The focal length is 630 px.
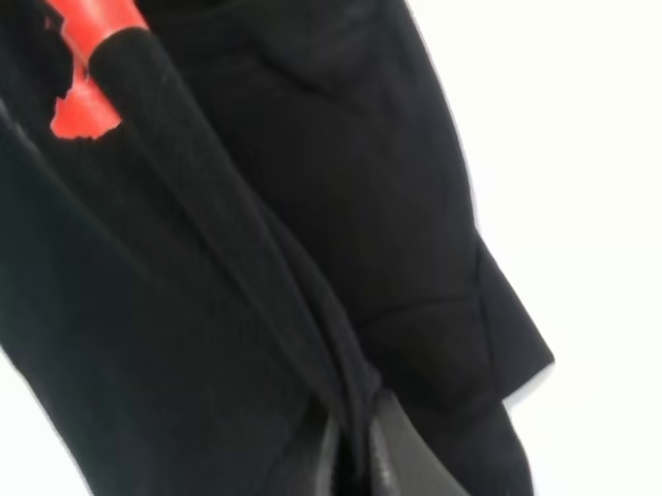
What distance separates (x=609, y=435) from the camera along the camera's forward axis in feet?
0.742

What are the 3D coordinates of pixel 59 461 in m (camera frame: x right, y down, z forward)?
(-0.096, 0.075, 0.225)

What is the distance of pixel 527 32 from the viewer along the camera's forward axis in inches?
8.56

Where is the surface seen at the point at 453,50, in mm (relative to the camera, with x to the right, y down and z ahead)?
(42, -69, 219)

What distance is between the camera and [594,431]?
0.226 metres

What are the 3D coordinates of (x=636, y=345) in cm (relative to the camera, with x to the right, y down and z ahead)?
(10.7, 3.4, 22.4)

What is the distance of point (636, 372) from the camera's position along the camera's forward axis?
22.4 centimetres

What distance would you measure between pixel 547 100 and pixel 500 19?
32mm

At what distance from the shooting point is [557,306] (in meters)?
0.224

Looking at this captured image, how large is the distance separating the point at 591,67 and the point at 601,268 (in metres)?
0.069

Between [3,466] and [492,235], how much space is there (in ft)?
0.633

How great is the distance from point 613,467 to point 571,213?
9.2cm

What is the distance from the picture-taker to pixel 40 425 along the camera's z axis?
224mm

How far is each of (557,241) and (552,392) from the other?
54 mm

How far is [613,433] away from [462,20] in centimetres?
15.5

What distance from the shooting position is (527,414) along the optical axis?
226 mm

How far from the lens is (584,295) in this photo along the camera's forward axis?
223mm

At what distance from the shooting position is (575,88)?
21.8 centimetres
